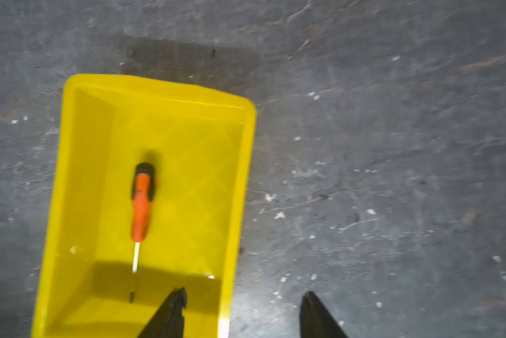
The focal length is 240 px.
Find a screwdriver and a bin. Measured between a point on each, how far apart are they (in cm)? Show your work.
Screwdriver: pixel (141, 208), depth ≈ 26.8 cm
Bin: pixel (78, 189), depth ≈ 24.3 cm
Gap across the image ≈ 5.8 cm
Depth gap = 26.8 − 24.3 = 2.5 cm
Straight-line distance = √(gap across the image² + depth gap²) = √(5.8² + 2.5²) = 6.3 cm
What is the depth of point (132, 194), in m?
0.275
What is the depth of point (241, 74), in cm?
29.7
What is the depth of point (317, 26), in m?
0.299
